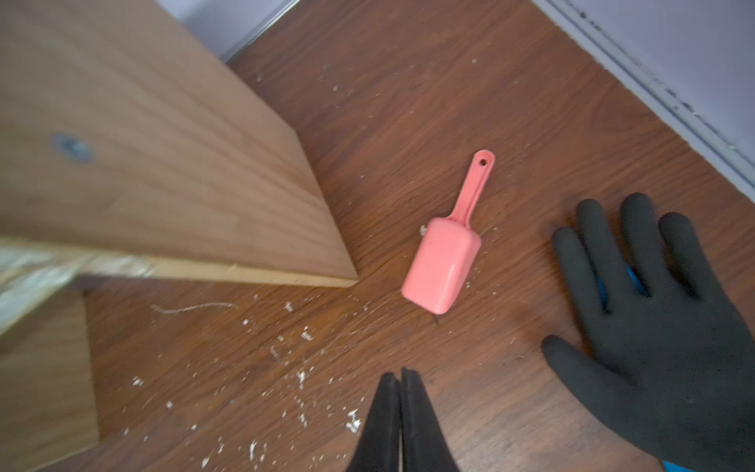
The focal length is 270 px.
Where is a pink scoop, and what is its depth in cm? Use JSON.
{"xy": [442, 261], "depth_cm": 24.6}
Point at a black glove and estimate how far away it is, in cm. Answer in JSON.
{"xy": [654, 326], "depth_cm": 19.2}
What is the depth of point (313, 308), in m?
0.297
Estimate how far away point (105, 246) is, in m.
0.094
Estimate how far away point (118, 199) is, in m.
0.107
